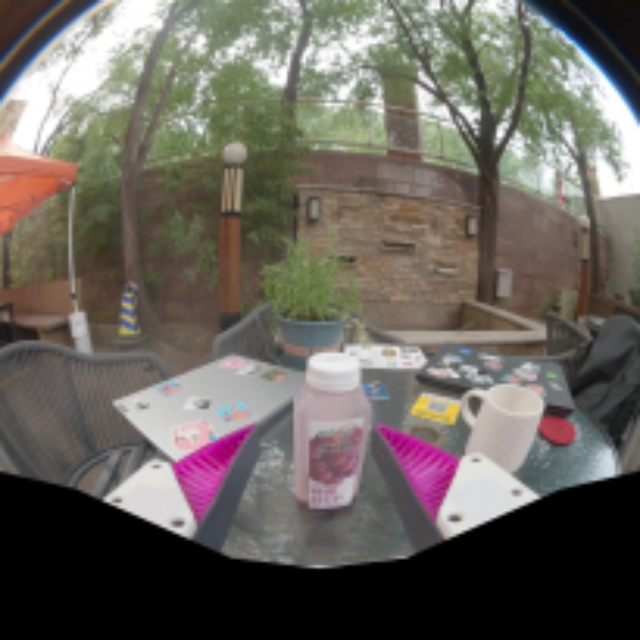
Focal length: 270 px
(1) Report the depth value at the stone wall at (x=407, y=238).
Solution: 316 cm
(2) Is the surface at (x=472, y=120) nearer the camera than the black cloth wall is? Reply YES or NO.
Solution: black cloth wall not visible
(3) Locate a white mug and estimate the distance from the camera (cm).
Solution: (x=504, y=429), 24 cm
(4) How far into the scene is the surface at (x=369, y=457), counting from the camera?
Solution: 32 cm
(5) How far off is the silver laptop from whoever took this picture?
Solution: 37 cm
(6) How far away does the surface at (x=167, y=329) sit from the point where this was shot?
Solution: 283 cm
